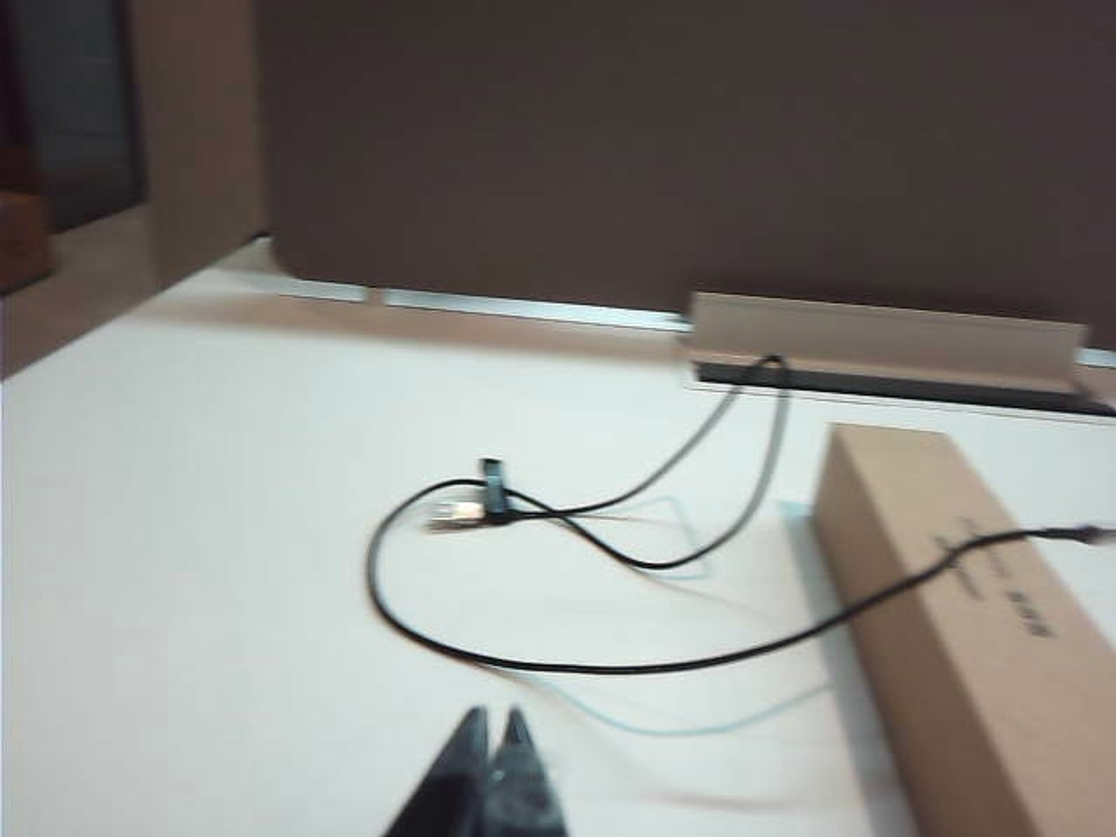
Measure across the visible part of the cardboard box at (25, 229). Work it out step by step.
Physical span ≈ 27.8 cm
Opposite edges: (25, 194), (25, 283)
Span in the image = 283 - 194 = 89 px
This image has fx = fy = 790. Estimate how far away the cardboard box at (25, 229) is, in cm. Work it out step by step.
Depth = focal length · physical span / span in the image = 790 · 27.8 / 89 = 246.8 cm
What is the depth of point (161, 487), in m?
0.466
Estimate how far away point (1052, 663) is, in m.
0.281
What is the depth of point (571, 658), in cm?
36.1
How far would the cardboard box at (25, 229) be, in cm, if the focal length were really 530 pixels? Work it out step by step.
Depth = focal length · physical span / span in the image = 530 · 27.8 / 89 = 165.6 cm
